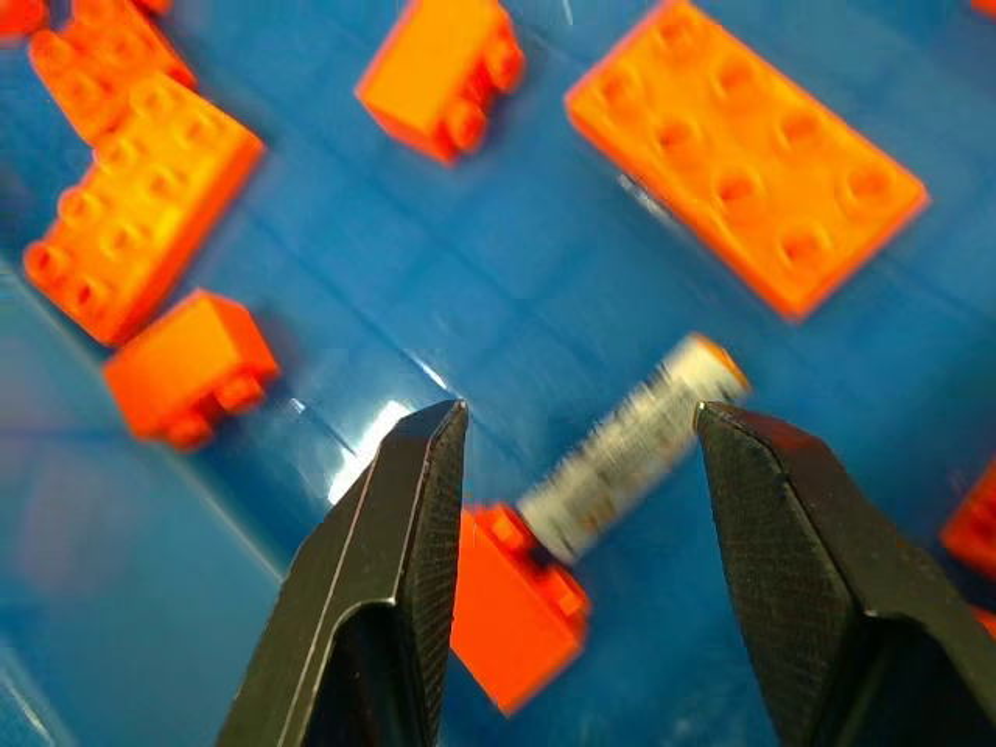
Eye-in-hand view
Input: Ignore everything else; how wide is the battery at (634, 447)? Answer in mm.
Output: 16 mm
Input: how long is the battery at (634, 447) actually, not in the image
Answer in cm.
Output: 5.3 cm
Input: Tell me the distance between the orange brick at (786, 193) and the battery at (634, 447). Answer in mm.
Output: 58 mm
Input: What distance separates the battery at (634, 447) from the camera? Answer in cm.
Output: 12.1 cm
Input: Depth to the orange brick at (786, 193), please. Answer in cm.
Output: 11.8 cm
